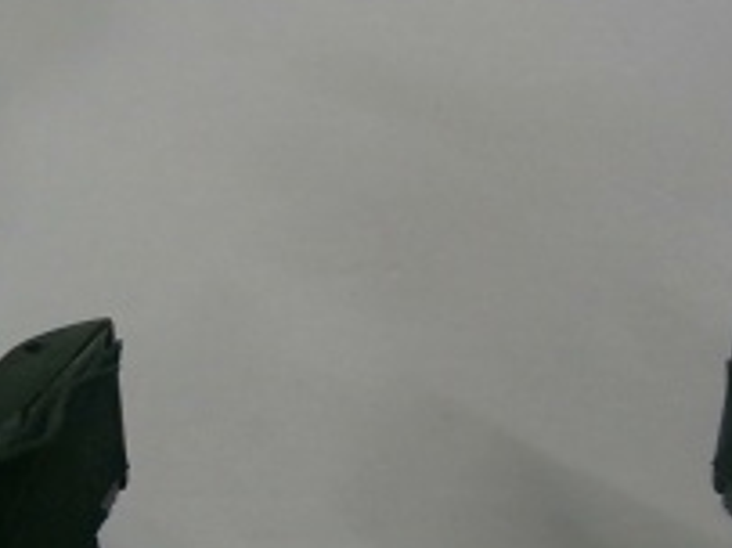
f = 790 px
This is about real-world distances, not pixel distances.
Distance, the spot at <243, 319> to the spot at <603, 135>? Reply in plain English.
Around 0.09 metres, point to point.
Length of the straight line joining the spot at <690, 66> and the spot at <308, 355>? Reply in plain English.
Straight line: 0.11 metres.
How far is it from the spot at <607, 45> over to the spot at <445, 474>? Reply in plain English.
They're about 0.11 metres apart.
Given the spot at <690, 66> and the spot at <308, 355>, return the one farther from the camera. Reply in plain English.
That would be the spot at <690, 66>.
